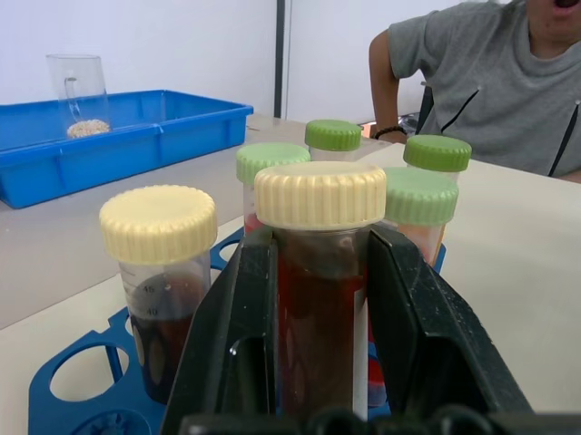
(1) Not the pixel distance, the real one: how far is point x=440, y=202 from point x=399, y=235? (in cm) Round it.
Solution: About 6 cm, straight-line.
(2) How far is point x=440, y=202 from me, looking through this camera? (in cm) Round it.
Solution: That's 13 cm.
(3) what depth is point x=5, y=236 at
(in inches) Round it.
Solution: Maybe 12 in.
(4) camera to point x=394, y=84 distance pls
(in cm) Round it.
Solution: That's 87 cm.
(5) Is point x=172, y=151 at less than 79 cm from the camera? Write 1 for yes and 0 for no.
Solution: 1
